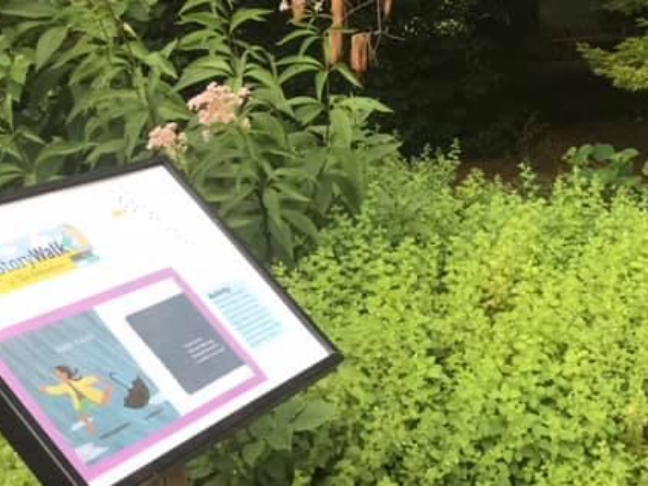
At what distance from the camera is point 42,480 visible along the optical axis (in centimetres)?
172

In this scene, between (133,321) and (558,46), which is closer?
(133,321)

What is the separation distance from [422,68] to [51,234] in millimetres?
6170

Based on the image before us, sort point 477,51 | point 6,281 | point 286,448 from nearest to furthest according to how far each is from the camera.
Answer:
1. point 6,281
2. point 286,448
3. point 477,51

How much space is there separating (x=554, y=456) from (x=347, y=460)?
52 centimetres

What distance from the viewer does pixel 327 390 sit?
8.97 ft

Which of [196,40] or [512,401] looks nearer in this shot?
[512,401]

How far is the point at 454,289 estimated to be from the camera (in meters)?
3.31

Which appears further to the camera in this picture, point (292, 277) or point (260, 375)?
point (292, 277)

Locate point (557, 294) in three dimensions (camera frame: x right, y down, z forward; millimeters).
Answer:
(735, 161, 3276)

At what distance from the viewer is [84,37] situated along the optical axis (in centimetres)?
340

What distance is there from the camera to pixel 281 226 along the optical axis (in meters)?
3.30

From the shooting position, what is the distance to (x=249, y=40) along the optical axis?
8.17m

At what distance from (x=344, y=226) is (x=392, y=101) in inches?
179

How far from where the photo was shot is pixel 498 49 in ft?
26.9

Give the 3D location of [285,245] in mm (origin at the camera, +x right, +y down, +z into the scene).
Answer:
(-119, 5, 3322)

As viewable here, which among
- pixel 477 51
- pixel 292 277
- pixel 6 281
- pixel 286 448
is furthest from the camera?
pixel 477 51

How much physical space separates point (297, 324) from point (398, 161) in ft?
7.87

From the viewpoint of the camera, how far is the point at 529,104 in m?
8.35

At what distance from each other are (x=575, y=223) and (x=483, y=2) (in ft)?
15.5

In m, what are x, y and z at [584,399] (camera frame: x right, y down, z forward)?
(0.67, 0.40, 2.67)

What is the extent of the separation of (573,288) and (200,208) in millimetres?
1373

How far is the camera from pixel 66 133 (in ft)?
12.4
